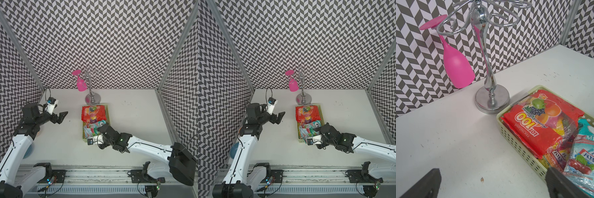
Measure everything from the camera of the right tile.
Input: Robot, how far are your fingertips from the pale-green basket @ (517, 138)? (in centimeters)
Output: 21.2 cm
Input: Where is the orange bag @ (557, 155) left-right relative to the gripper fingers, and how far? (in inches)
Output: right by 6.3 in
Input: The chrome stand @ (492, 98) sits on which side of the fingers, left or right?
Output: right
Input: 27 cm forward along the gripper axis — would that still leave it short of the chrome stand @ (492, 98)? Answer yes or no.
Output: yes
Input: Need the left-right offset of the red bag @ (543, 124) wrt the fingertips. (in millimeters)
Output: right by 135 mm
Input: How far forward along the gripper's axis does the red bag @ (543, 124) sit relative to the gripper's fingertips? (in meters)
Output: 0.164 m
